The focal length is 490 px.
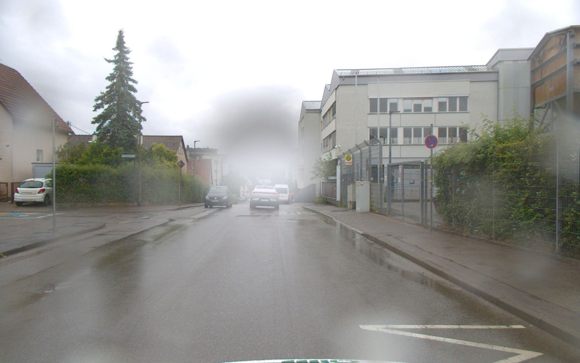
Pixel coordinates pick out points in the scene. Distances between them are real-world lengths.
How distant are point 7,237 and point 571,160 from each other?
43.2ft

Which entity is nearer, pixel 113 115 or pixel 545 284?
pixel 545 284

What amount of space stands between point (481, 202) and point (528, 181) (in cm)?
222

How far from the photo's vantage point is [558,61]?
13.0m

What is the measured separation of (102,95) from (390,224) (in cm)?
2279

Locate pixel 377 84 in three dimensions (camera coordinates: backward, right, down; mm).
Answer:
(-55188, 9351, -10115)

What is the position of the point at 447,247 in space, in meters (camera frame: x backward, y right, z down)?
(-10.90, 3.41, 1.48)

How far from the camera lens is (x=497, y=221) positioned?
1124 centimetres

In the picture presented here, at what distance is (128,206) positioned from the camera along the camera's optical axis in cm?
2948

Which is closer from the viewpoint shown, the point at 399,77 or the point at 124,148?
the point at 124,148

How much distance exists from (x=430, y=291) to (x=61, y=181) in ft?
83.3

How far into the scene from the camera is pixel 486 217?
11926 millimetres

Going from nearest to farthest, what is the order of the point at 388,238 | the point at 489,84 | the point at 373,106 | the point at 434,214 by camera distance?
the point at 388,238 < the point at 434,214 < the point at 489,84 < the point at 373,106

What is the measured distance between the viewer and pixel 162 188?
34.7 meters

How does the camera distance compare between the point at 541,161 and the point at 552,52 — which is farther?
the point at 552,52

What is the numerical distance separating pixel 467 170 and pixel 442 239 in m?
2.02

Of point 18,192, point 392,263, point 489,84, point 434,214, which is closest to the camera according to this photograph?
point 392,263

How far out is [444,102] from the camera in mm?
59390

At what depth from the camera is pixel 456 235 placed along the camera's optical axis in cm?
1329

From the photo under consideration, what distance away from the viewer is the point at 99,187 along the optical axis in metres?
28.3

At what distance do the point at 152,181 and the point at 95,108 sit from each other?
5.87 meters

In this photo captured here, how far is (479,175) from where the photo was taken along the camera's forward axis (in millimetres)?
12150

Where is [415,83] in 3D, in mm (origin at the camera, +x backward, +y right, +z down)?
(-54552, 13529, -10129)
